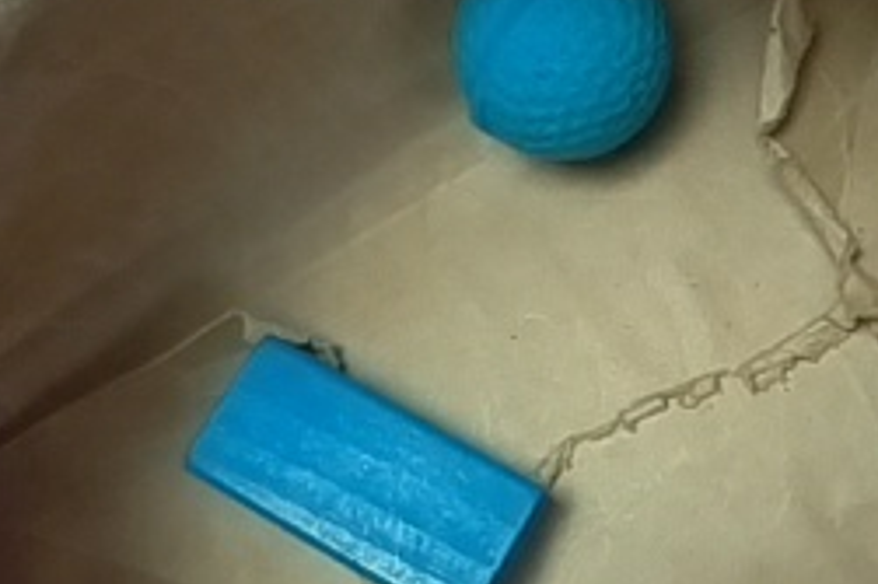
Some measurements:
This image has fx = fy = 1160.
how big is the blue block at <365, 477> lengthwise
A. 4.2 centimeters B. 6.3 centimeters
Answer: B
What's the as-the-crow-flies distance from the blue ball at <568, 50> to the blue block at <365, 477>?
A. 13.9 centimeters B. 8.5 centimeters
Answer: B
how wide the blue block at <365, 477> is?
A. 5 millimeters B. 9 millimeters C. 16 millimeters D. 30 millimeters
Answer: D
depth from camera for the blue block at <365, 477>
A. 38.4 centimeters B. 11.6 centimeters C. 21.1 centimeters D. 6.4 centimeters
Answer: C
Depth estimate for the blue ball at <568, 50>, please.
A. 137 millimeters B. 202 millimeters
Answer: B
